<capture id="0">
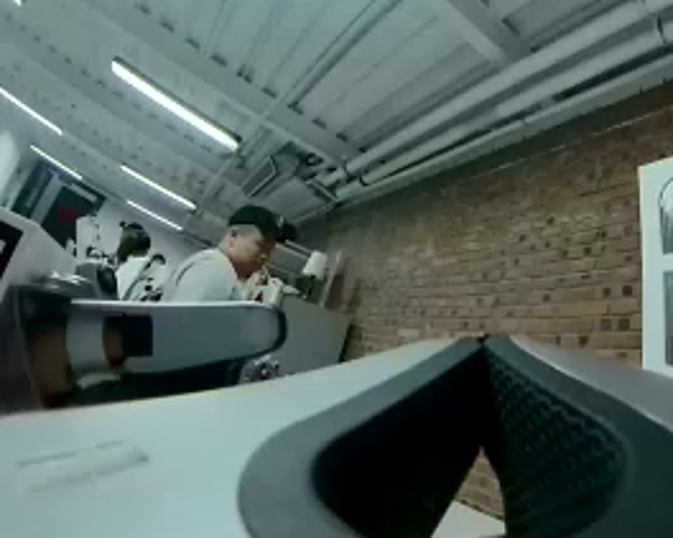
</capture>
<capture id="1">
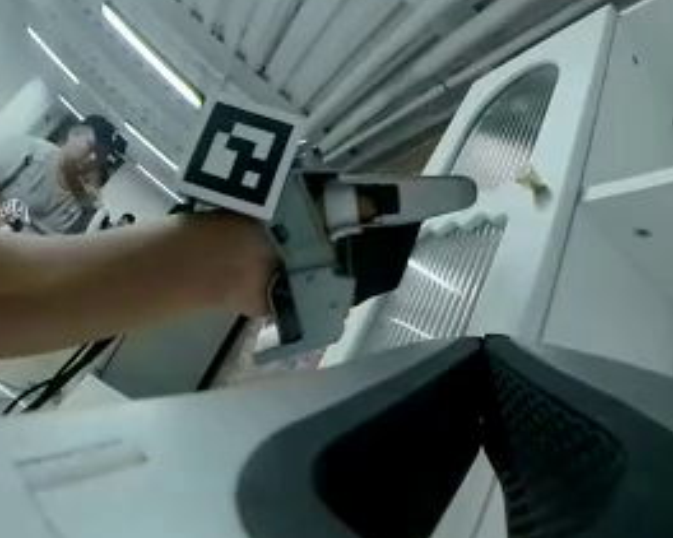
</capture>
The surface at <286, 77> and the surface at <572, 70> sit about two hundred eighty-three centimetres from each other.
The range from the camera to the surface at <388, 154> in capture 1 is two hundred ten centimetres.
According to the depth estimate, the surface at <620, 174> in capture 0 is one hundred twenty-three centimetres from the camera.
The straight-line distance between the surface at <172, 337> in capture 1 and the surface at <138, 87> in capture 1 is three hundred ninety-one centimetres.
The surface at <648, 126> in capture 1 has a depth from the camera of thirty-four centimetres.
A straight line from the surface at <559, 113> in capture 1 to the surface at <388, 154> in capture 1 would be one hundred eighty-four centimetres long.
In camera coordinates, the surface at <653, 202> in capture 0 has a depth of eighty-one centimetres.
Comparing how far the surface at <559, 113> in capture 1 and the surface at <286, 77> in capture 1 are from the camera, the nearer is the surface at <559, 113> in capture 1.
